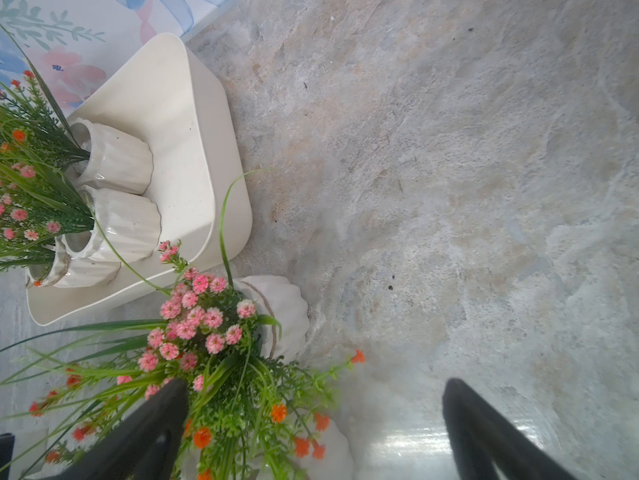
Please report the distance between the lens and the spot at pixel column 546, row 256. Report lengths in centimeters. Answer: The camera is 23.0 centimeters from the spot at pixel column 546, row 256.
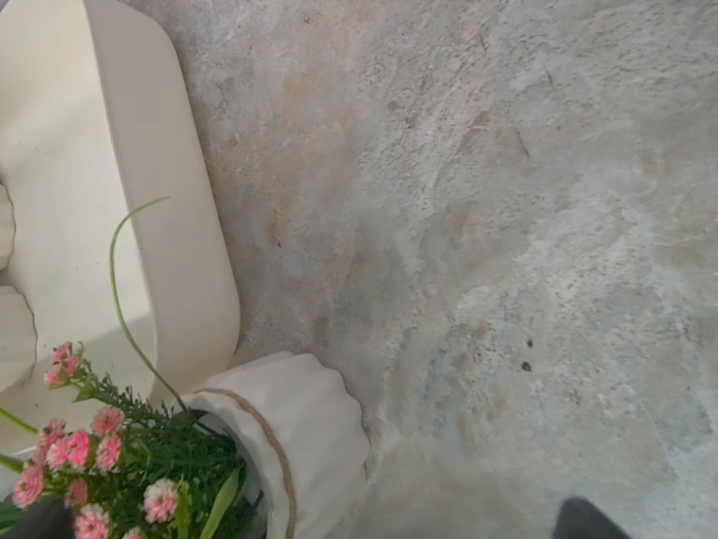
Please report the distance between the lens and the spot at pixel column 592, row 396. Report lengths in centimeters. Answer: The camera is 23.6 centimeters from the spot at pixel column 592, row 396.
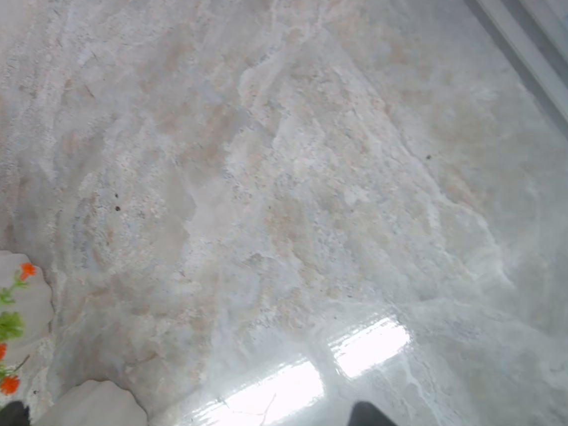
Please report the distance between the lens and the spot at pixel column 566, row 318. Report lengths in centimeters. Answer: The camera is 28.3 centimeters from the spot at pixel column 566, row 318.
